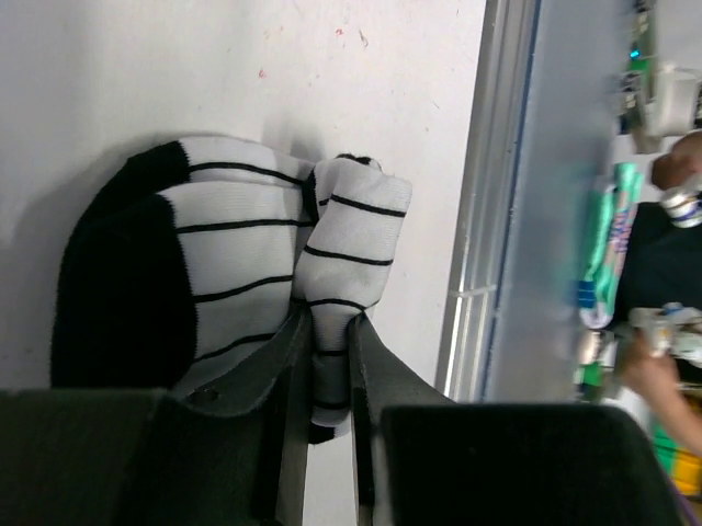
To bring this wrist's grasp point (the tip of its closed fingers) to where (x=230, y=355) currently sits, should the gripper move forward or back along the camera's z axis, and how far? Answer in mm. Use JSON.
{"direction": "back", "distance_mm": 28}

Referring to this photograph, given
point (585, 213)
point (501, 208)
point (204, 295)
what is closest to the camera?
point (204, 295)

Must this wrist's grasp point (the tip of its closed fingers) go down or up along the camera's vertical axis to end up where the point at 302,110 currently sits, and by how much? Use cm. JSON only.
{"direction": "up", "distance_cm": 7.2}

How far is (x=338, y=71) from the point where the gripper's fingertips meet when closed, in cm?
9.1

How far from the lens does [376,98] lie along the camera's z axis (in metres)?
0.180

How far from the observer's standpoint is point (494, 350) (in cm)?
33.4

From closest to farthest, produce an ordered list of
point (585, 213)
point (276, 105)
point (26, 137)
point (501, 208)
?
1. point (26, 137)
2. point (276, 105)
3. point (501, 208)
4. point (585, 213)

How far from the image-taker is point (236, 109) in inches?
5.01

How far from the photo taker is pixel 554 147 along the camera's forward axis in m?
0.399

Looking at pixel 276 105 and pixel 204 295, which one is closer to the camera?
pixel 204 295

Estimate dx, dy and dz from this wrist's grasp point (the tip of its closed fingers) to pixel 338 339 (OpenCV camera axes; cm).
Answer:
(0.3, 0.4, -1.9)

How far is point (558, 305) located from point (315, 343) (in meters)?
0.452

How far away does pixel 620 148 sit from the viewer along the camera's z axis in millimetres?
740

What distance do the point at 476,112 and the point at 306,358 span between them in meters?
0.208

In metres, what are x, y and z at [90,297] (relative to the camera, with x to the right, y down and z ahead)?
(-0.057, 0.007, 0.094)

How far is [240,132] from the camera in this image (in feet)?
0.425

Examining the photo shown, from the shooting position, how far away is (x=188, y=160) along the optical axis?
110 mm

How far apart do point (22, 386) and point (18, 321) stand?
0.015m

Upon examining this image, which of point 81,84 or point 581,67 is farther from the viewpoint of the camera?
point 581,67

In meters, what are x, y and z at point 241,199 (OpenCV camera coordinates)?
(-0.029, -0.018, 0.116)

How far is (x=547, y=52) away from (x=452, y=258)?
0.210m

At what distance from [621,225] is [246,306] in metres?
0.591

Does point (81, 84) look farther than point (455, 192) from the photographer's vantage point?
No

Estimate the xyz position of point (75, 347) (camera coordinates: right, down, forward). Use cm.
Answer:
(-6.1, 1.8, 9.4)

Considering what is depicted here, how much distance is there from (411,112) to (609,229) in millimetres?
478

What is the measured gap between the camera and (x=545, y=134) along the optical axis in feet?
1.209

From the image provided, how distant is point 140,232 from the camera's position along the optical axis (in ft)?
0.319
